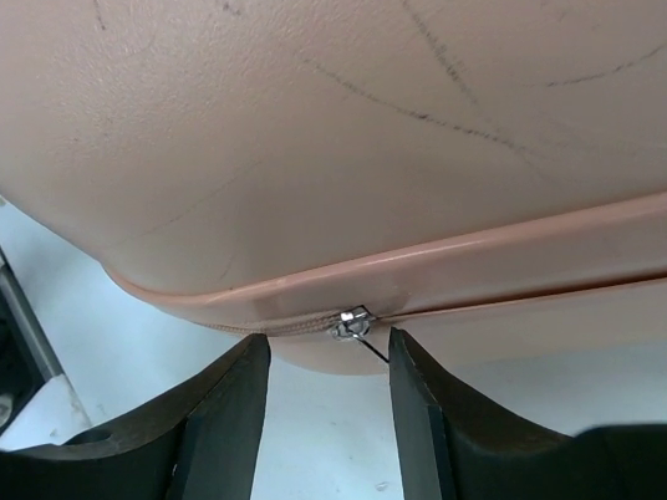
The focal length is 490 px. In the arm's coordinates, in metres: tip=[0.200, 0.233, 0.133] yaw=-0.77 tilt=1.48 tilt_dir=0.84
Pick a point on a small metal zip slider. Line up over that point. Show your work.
Small metal zip slider: pixel (351, 324)
Going straight down, the gripper lands at: (441, 438)
Offset right in the picture ≈ 0.006 m (measured parallel to the ground, though from here the point appears left of the landing spot)
Offset up in the picture ≈ 0.005 m
Picture right, in the arm's axes = (cos(yaw), sin(yaw)) = (cos(-0.77), sin(-0.77)) = (0.718, -0.696)
Picture up, in the arm's axes = (-sin(yaw), cos(yaw)) = (0.696, 0.718)
Move = offset right × picture right + offset up × picture up = 0.006 × (0.718, -0.696) + 0.005 × (0.696, 0.718) = (0.008, -0.001) m
New position = tip + move = (0.200, 0.233) + (0.008, -0.001) = (0.208, 0.232) m
Length of the move = √(0.008² + (-0.001)²) = 0.008 m
Lined up before moving (within 0.02 m)? 0.008 < 0.02, so yes
